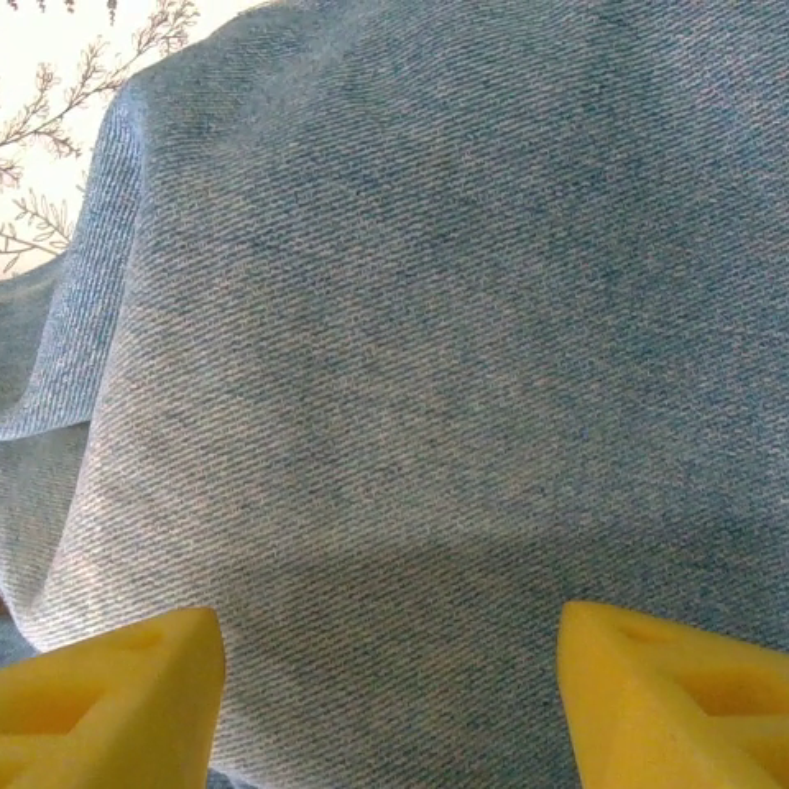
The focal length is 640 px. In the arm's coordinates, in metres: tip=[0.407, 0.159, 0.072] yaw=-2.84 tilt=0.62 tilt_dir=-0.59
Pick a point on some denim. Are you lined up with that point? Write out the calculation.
Denim: at (452, 319)
Spot straight below the gripper: (422, 613)
Error right in the image ≈ 0.005 m
Error up in the image ≈ 0.049 m
Image right, in the arm's axes = (cos(yaw), sin(yaw)) = (cos(-2.84), sin(-2.84)) = (-0.955, -0.297)
Image up, in the arm's axes = (-sin(yaw), cos(yaw)) = (0.297, -0.955)
Move = error right * image right + error up * image up = 0.005 * (-0.955, -0.297) + 0.049 * (0.297, -0.955) = (0.010, -0.048) m
New position = tip + move = (0.407, 0.159) + (0.010, -0.048) = (0.417, 0.111) m
Length of the move = sqrt(0.010^2 + (-0.048)^2) = 0.049 m
Lined up (within 0.02 m)? 0.049 >= 0.02, so no
